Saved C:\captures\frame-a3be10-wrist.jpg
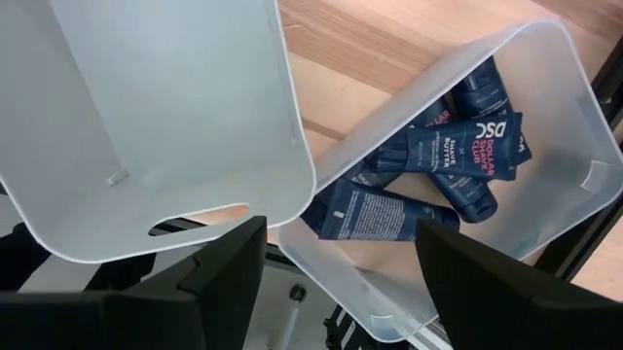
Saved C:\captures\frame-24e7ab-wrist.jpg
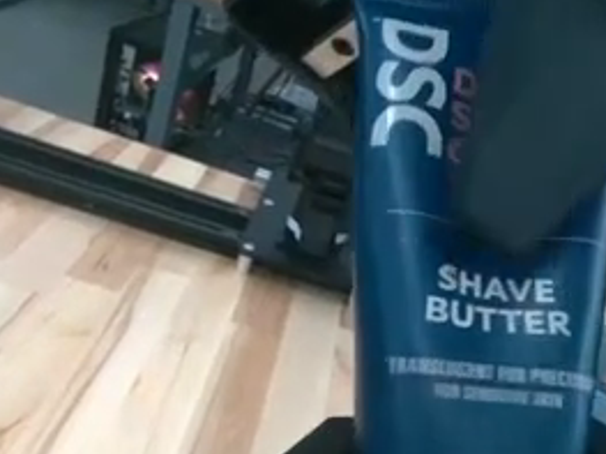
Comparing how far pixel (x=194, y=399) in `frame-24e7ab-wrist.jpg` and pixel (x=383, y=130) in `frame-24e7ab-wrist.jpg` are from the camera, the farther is pixel (x=194, y=399) in `frame-24e7ab-wrist.jpg`.
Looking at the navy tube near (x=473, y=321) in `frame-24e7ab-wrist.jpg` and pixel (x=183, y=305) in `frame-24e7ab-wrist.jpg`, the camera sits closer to the navy tube near (x=473, y=321) in `frame-24e7ab-wrist.jpg`.
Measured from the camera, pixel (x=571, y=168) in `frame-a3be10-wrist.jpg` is 215 millimeters away.
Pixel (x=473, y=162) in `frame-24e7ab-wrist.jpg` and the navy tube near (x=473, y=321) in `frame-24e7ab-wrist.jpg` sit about 18 millimeters from each other.
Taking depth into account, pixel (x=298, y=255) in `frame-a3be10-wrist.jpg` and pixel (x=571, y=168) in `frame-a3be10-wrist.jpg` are 195 millimeters apart.
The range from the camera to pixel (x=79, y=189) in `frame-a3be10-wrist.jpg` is 180 millimeters.
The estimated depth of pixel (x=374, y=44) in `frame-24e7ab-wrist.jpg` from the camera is 90 millimeters.
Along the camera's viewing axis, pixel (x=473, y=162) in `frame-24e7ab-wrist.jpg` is 86 millimeters out.
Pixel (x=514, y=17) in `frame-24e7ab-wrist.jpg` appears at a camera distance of 89 millimeters.
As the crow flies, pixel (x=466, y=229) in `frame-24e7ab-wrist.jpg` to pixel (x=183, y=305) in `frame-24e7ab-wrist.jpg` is 541 millimeters.
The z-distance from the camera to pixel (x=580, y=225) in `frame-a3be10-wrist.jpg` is 263 millimeters.
